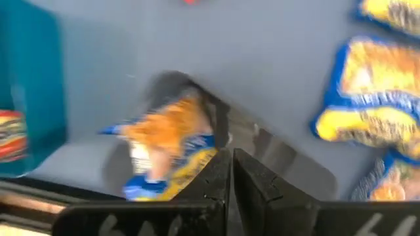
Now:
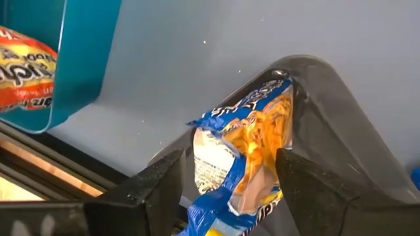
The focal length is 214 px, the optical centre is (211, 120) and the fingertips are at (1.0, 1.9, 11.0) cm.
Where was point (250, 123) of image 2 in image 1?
[143, 123]
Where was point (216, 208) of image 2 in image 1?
[141, 184]
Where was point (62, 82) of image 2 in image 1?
[34, 133]
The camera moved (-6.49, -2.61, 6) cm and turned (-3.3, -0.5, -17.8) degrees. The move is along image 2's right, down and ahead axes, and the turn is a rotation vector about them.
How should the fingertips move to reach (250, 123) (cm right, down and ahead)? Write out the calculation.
Match in image 1: (143, 123)
Lens distortion: small
Corrected for the turn = (143, 123) rotated by (3.3, 0.5, 17.8) degrees = (149, 90)
Parallax in x = 149 − 250 = -101 px
Pixels from centre = 149 − 211 = -62 px
Depth = (focal length × move right − pixels from centre × move ahead) / parallax = (214 × (-6.49) − (-62) × 6) / (-101) = (-1388.86 − (-372)) / (-101) = -1016.86 / (-101) = 10.1 cm
Right of the camera = (x − centre x) × depth / focal length = (250 − 211) × 10.1 / 214 = 1.8 cm
Down from the camera = (y − centre y) × depth / focal length = (123 − 120) × 10.1 / 214 = 0.1 cm
Offset = (right, down, depth) − fingertips = (1.8, 0.1, 10.1) − (1.0, 1.9, 11.0) = (0.8, -1.8, -0.9) cm
If I closed now, would that point be between the fingertips? no
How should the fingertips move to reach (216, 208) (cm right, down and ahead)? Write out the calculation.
Match in image 1: (141, 184)
Lens distortion: small
Corrected for the turn = (141, 184) rotated by (3.3, 0.5, 17.8) degrees = (130, 147)
Parallax in x = 130 − 216 = -86 px
Pixels from centre = 130 − 211 = -81 px
Depth = (focal length × move right − pixels from centre × move ahead) / parallax = (214 × (-6.49) − (-81) × 6) / (-86) = (-1388.86 − (-486)) / (-86) = -902.86 / (-86) = 10.5 cm
Right of the camera = (x − centre x) × depth / focal length = (216 − 211) × 10.5 / 214 = 0.2 cm
Down from the camera = (y − centre y) × depth / focal length = (208 − 120) × 10.5 / 214 = 4.3 cm
Offset = (right, down, depth) − fingertips = (0.2, 4.3, 10.5) − (1.0, 1.9, 11.0) = (-0.8, 2.4, -0.5) cm
If I closed now, would that point be between the fingertips? no
